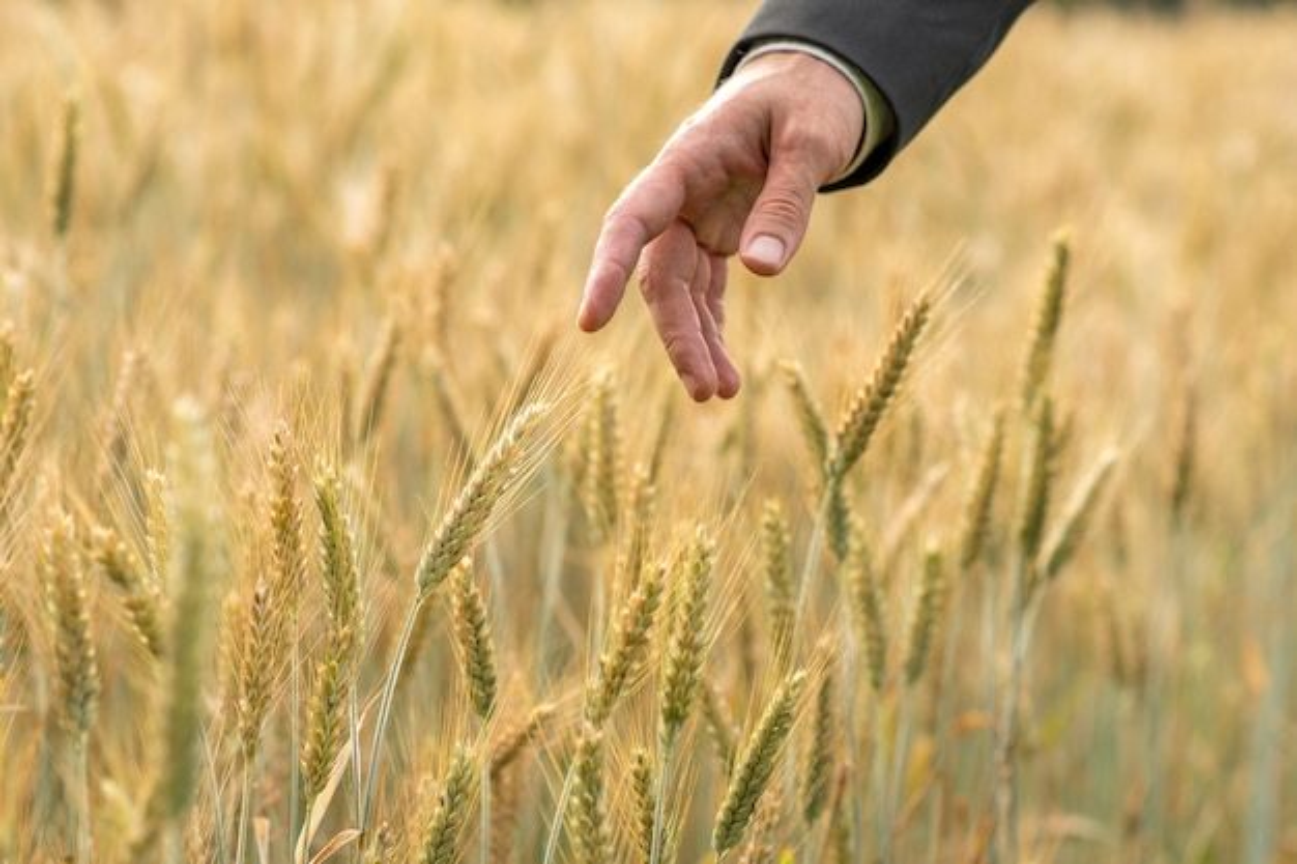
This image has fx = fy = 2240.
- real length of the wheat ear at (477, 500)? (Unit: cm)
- 9.0 centimeters.
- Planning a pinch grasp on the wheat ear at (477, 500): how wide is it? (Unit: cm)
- 1.5 centimeters.
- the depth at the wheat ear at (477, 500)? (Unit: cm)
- 89.6 centimeters.
